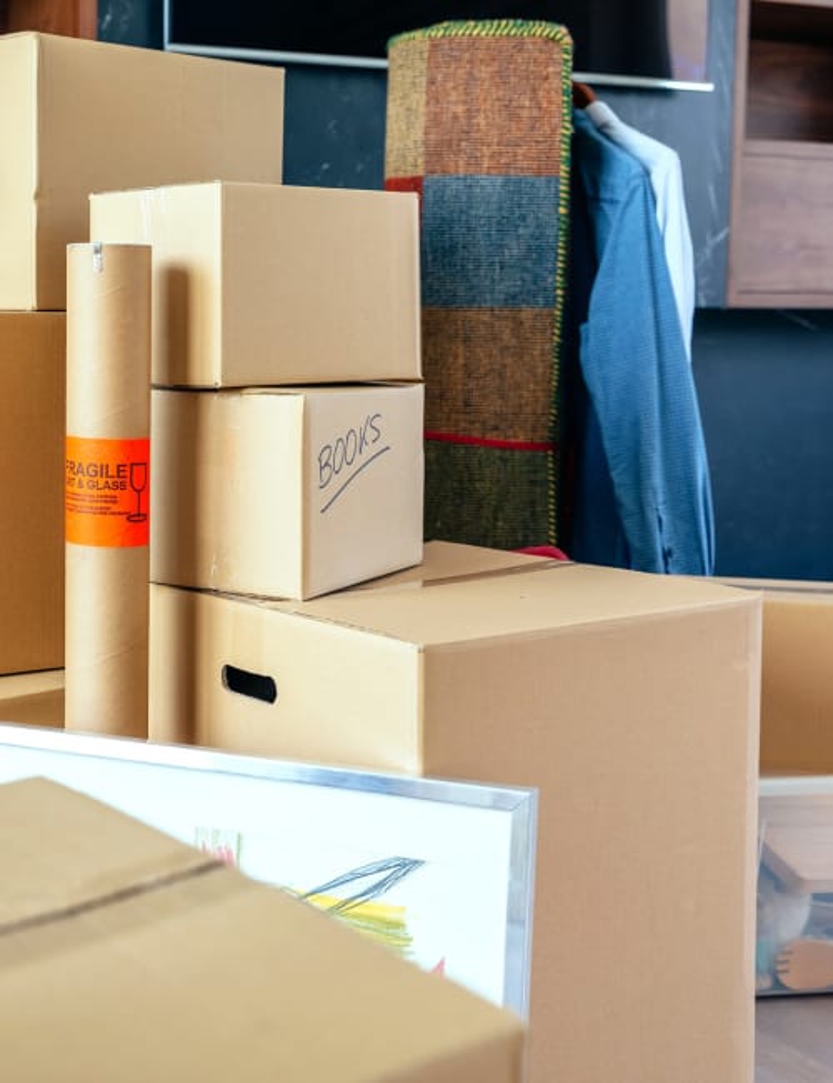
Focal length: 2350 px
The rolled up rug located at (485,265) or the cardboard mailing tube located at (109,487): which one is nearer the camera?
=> The cardboard mailing tube.
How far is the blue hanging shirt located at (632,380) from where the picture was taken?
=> Approximately 12.1 feet.
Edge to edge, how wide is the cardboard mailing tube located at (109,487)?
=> Approximately 0.3 feet.
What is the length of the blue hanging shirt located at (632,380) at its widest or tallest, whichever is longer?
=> Approximately 2.4 feet.
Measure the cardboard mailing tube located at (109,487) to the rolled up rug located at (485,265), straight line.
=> Approximately 3.6 feet.
